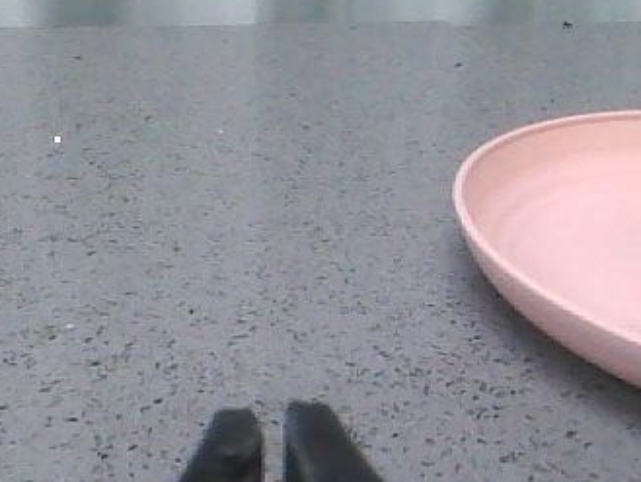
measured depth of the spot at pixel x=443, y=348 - 28 centimeters
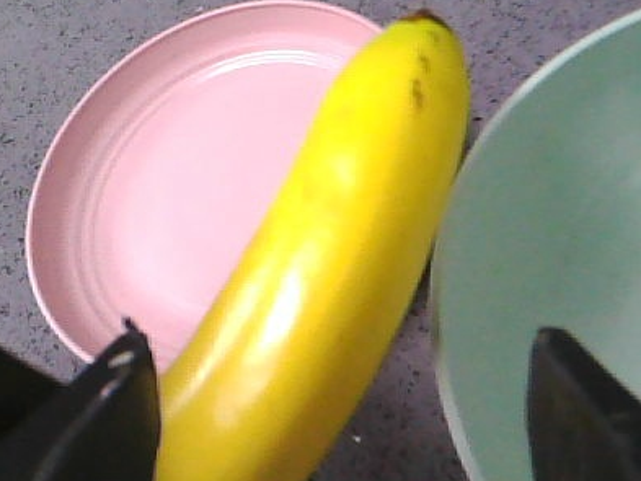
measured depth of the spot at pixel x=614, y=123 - 26 centimeters
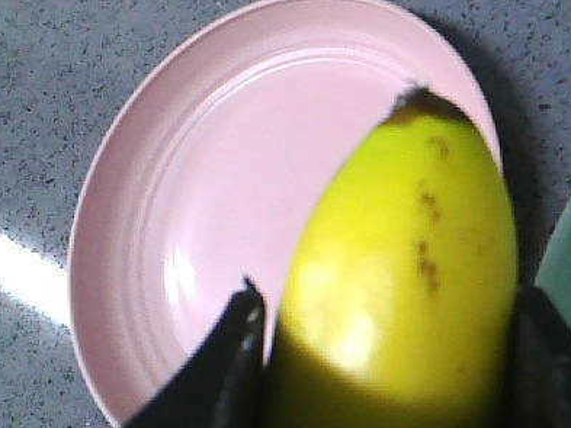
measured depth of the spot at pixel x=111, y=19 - 41 centimeters
